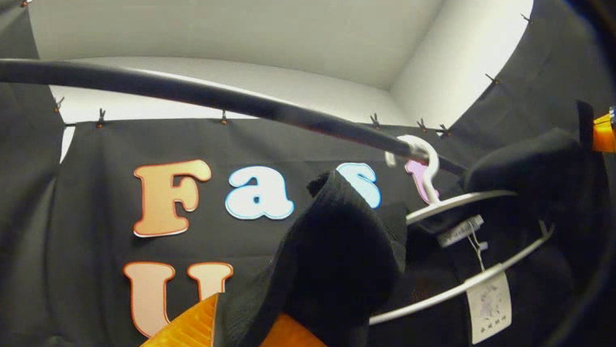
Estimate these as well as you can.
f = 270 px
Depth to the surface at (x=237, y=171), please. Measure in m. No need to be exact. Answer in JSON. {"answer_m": 0.88}
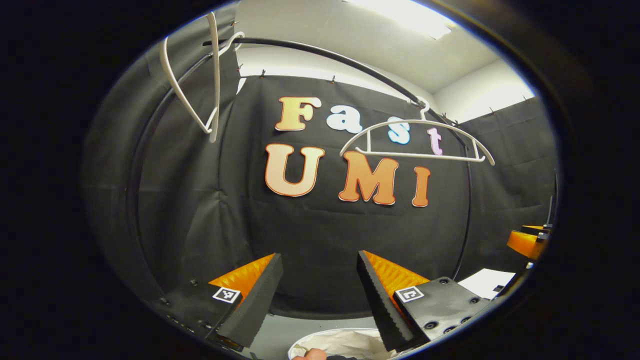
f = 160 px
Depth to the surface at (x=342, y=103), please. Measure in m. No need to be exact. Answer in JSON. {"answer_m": 0.94}
